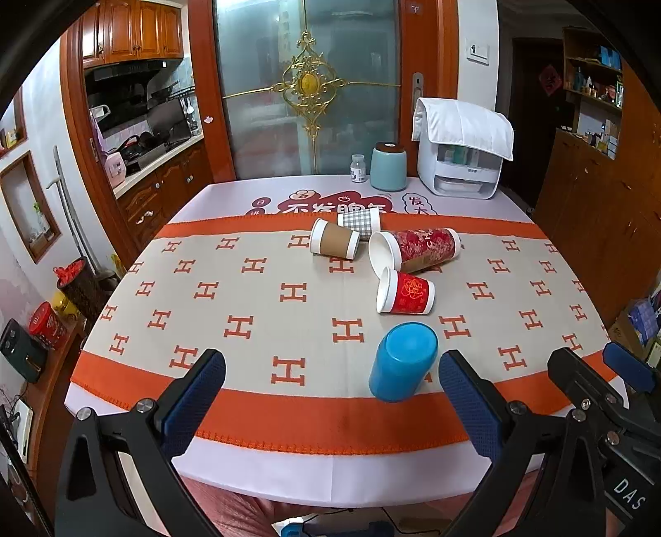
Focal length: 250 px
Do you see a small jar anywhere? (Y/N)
Y.
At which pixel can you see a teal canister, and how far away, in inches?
388,166, 26 inches
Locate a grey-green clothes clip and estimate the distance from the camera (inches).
I don't see any grey-green clothes clip in this image.
